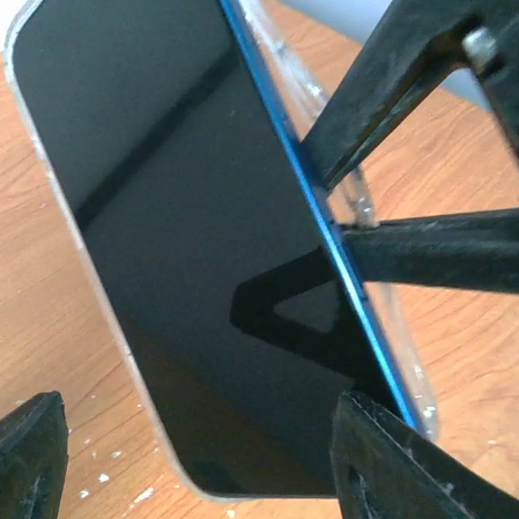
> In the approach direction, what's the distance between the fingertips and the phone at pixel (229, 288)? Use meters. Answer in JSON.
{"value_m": 0.026}
